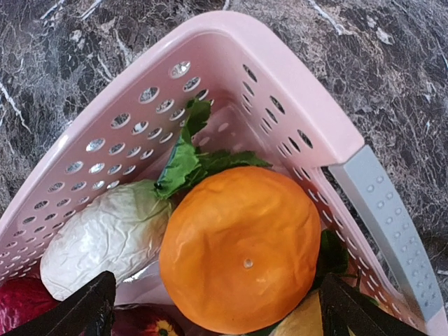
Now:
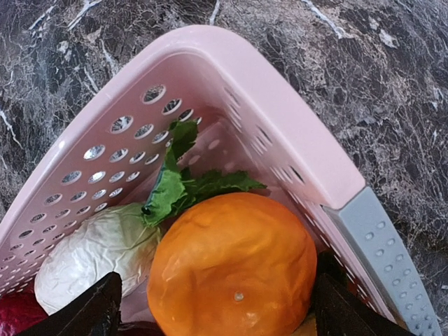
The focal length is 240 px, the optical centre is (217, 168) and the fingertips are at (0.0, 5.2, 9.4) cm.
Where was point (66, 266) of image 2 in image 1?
[76, 240]
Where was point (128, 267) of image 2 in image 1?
[140, 239]
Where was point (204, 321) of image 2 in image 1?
[214, 288]
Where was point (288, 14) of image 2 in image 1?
[293, 11]
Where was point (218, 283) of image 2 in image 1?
[229, 248]
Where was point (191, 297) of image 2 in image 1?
[203, 261]
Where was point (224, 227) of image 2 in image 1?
[236, 191]
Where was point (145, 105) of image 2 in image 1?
[171, 79]
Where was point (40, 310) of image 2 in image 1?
[45, 294]
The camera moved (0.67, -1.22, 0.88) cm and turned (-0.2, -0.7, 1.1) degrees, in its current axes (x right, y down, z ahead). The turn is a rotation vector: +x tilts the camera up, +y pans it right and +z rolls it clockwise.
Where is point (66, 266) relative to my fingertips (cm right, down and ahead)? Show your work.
Same point in image 1: (76, 240)
Lens distortion: too large to triangulate
Estimated depth ≈ 10.5 cm
Right of the camera ≈ -8.2 cm
Down from the camera ≈ 5.3 cm
From the fingertips = (right, down, depth) - fingertips = (-8.2, 5.3, 10.5) - (0.0, 5.2, 9.4) = (-8.2, 0.1, 1.1) cm
Between the fingers? no
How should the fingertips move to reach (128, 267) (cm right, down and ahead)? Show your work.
Same point in image 1: (140, 239)
Lens distortion: too large to triangulate
Estimated depth ≈ 10.8 cm
Right of the camera ≈ -4.5 cm
Down from the camera ≈ 5.0 cm
From the fingertips = (right, down, depth) - fingertips = (-4.5, 5.0, 10.8) - (0.0, 5.2, 9.4) = (-4.5, -0.2, 1.4) cm
Between the fingers? maybe
